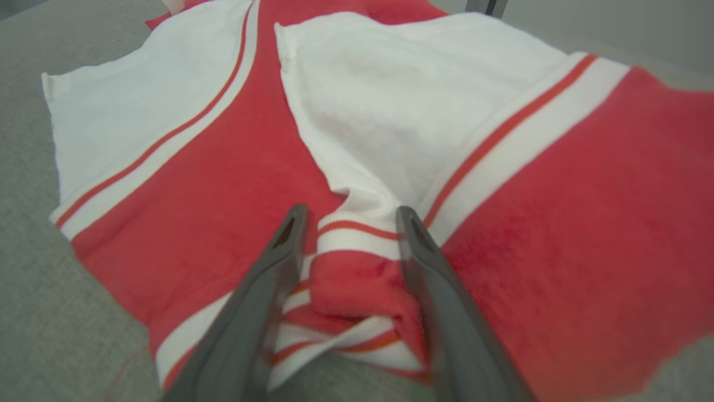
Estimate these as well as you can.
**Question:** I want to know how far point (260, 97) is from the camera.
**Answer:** Estimated at 146 mm.

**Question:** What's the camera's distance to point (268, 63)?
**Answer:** It's 157 mm away.

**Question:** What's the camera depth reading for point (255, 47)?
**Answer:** The camera is 163 mm from point (255, 47).

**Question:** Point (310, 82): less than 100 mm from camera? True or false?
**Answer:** false

